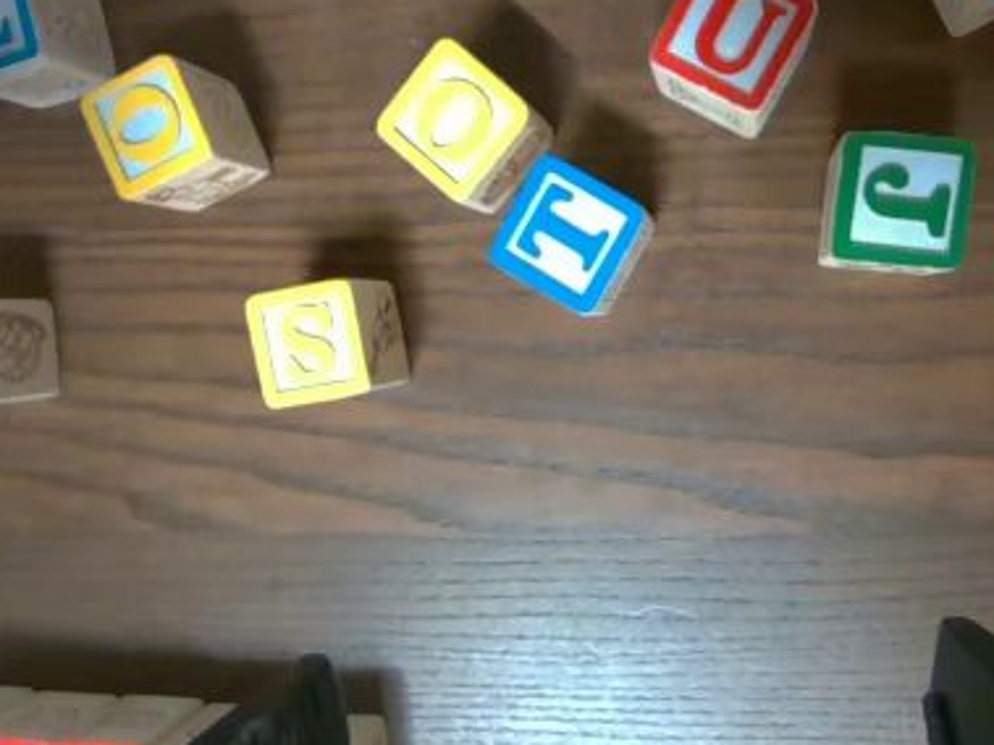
The block seen at (17, 14) is the target. Which way does the wooden cube seen at (733, 40) have to move in the image to reach it, right or left?

left

To bring the block seen at (17, 14) to the yellow-topped cube seen at (331, 352), should the robot move it toward the left or the right side of the image?

right

Does the yellow-topped cube seen at (331, 352) measure narrower than 6cm? Yes or no?

Yes.

which way does the block seen at (17, 14) move in the image to get to the yellow-topped cube seen at (331, 352), up or down?

down

Given the yellow-topped cube seen at (331, 352), is the wooden cube seen at (733, 40) down or up from it in the picture?

up

